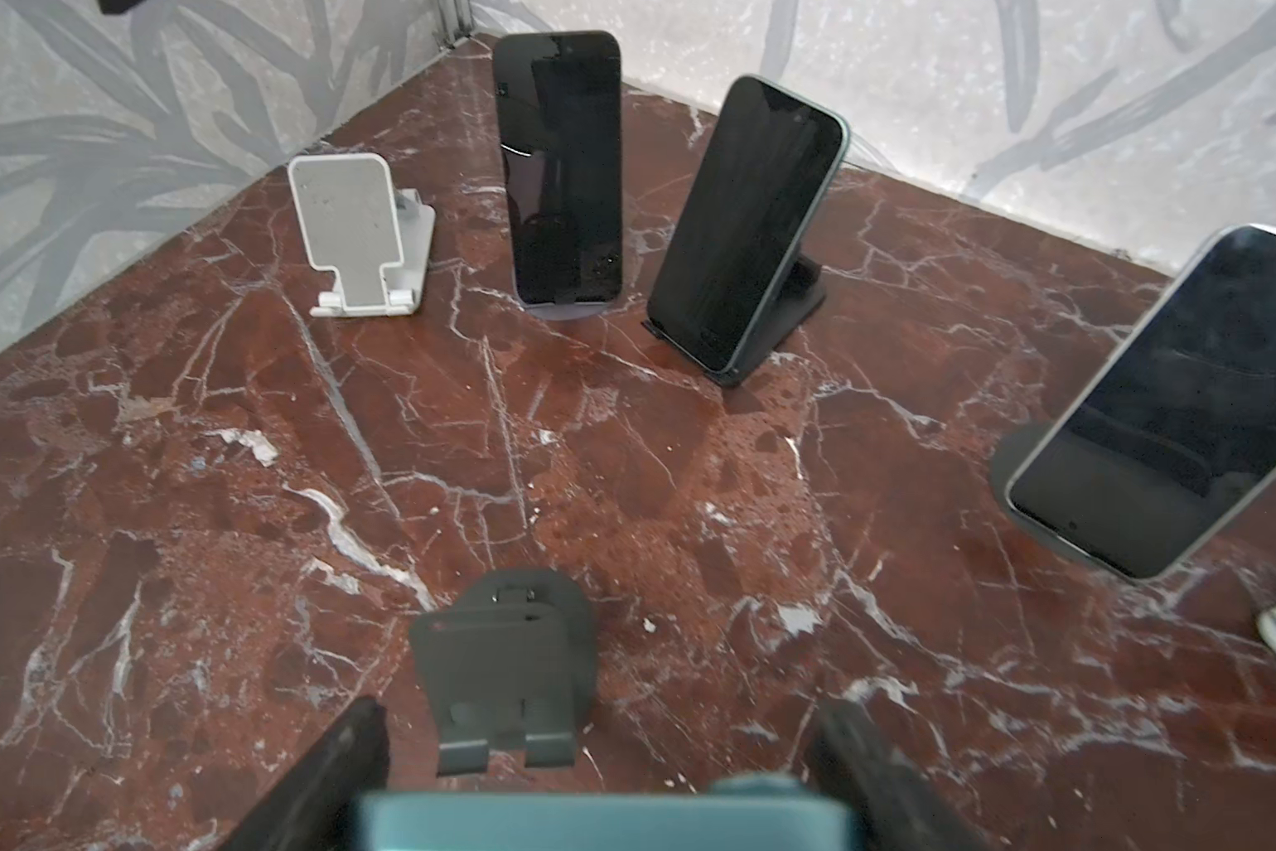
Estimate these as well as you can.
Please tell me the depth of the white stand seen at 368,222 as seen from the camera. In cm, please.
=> Approximately 37 centimetres
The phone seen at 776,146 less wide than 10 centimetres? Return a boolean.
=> True
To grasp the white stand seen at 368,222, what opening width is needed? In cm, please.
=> Approximately 10 centimetres
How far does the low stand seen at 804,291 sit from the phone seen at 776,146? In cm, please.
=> Approximately 14 centimetres
